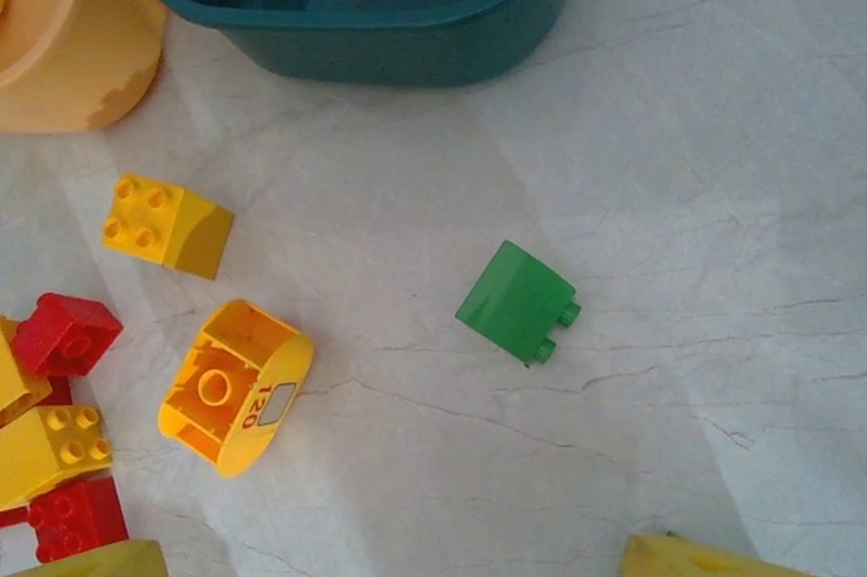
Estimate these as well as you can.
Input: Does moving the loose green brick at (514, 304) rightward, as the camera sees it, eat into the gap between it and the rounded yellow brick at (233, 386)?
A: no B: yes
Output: A
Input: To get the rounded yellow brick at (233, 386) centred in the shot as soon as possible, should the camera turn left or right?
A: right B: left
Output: B
